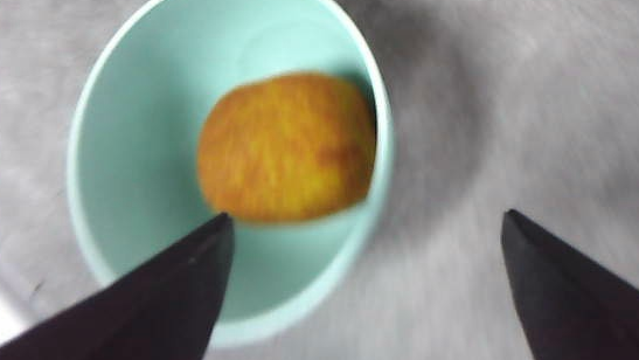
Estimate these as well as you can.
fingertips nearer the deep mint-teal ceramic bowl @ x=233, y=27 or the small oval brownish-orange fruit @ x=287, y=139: the small oval brownish-orange fruit
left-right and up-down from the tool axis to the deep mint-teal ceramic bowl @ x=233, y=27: left: 2.1 inches / up: 0.9 inches
